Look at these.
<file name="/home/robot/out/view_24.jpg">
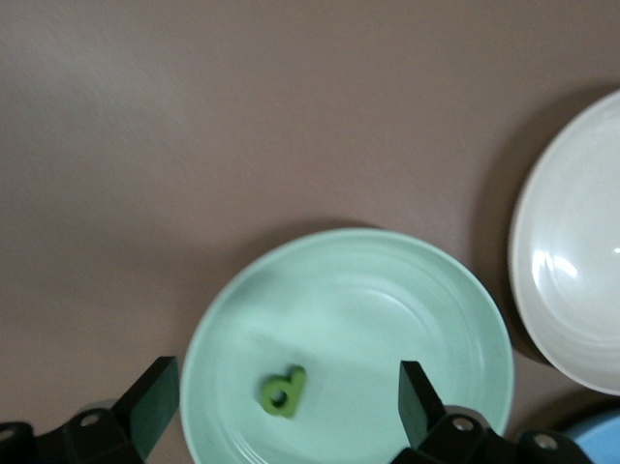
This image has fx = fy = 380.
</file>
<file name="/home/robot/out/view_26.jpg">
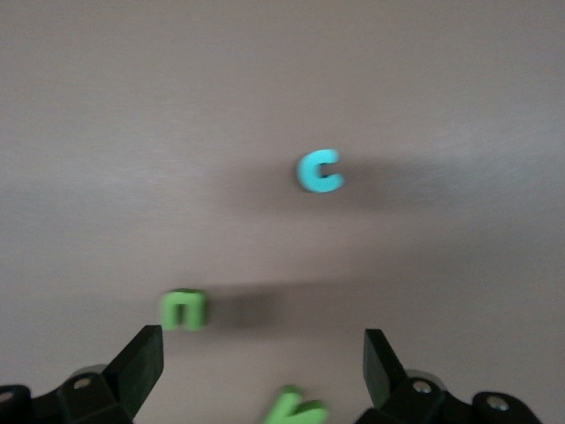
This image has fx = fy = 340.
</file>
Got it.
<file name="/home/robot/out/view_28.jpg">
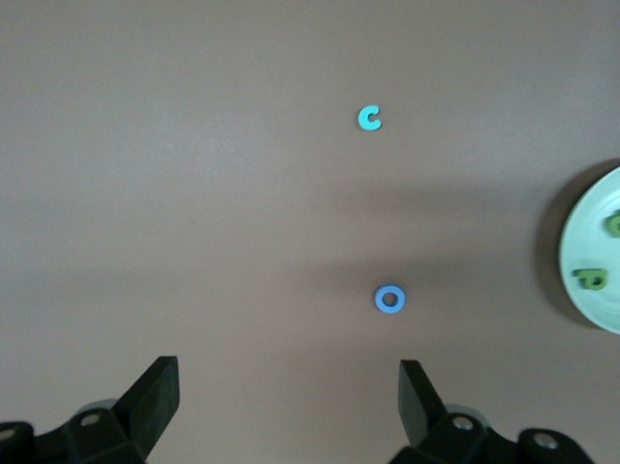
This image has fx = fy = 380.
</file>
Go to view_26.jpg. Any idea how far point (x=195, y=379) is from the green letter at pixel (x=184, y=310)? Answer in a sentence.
As the crow flies, point (x=195, y=379) to the green letter at pixel (x=184, y=310) is 0.047 m.
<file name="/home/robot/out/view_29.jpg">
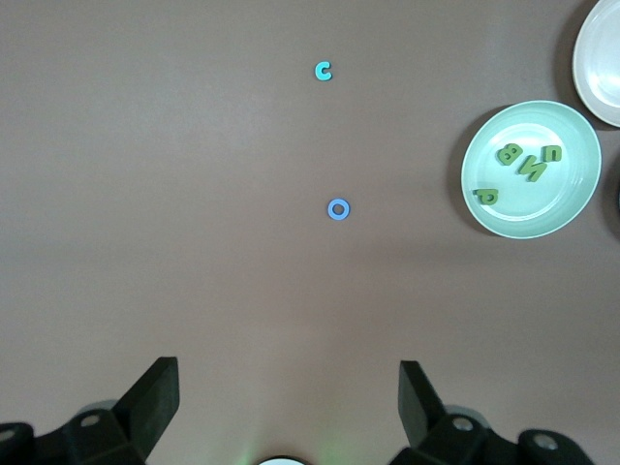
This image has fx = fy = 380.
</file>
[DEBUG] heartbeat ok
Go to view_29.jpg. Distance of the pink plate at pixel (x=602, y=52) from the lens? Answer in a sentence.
By my estimate, the pink plate at pixel (x=602, y=52) is 0.517 m from the camera.
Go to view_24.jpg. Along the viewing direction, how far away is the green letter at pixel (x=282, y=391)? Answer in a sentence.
The range from the camera to the green letter at pixel (x=282, y=391) is 0.233 m.
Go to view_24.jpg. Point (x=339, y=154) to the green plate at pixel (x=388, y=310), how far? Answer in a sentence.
Going straight from point (x=339, y=154) to the green plate at pixel (x=388, y=310) covers 0.101 m.
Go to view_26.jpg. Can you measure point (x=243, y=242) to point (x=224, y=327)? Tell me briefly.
Going straight from point (x=243, y=242) to point (x=224, y=327) covers 0.056 m.
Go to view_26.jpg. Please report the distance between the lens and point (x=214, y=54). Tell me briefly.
Point (x=214, y=54) appears at a camera distance of 0.198 m.
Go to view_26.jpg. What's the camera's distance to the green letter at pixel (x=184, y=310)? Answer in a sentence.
The z-distance from the camera to the green letter at pixel (x=184, y=310) is 0.213 m.
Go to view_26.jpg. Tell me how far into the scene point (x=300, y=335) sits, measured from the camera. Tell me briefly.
Point (x=300, y=335) is at a depth of 0.219 m.
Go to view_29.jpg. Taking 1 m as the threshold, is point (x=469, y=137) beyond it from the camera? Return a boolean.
false
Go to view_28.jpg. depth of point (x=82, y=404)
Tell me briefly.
The camera sees point (x=82, y=404) at a depth of 0.463 m.
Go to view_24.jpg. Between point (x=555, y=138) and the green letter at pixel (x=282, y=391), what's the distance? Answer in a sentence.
Point (x=555, y=138) and the green letter at pixel (x=282, y=391) are 0.225 m apart.
